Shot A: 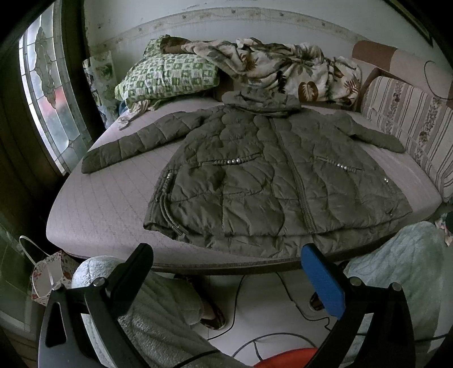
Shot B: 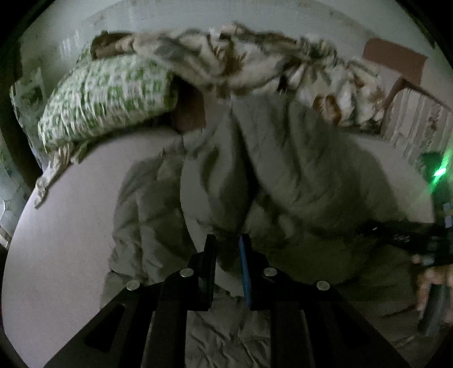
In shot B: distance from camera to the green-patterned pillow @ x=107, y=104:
30.5 cm.
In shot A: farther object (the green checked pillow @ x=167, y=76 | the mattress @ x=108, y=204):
The green checked pillow.
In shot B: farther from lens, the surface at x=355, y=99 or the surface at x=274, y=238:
The surface at x=355, y=99.
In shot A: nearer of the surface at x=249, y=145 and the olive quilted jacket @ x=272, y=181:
The olive quilted jacket @ x=272, y=181.
